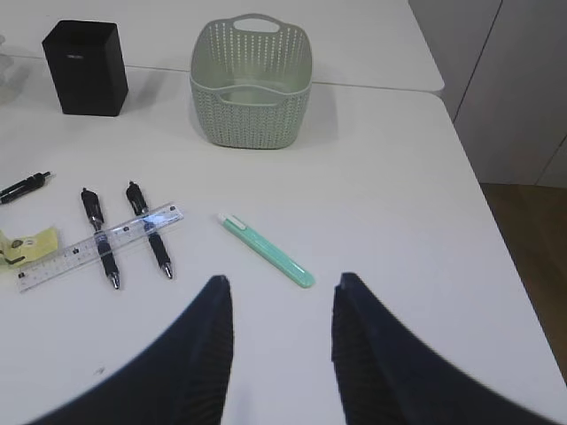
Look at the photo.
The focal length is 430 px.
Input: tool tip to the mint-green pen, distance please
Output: Approx. 32.4 cm
